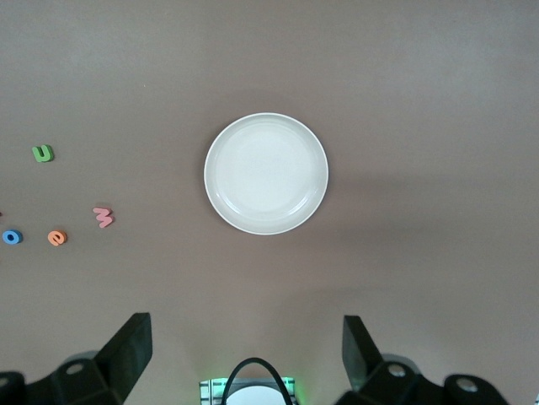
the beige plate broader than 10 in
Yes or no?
no
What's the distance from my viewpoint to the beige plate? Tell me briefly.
Measured from the camera, the beige plate is 21.3 in away.
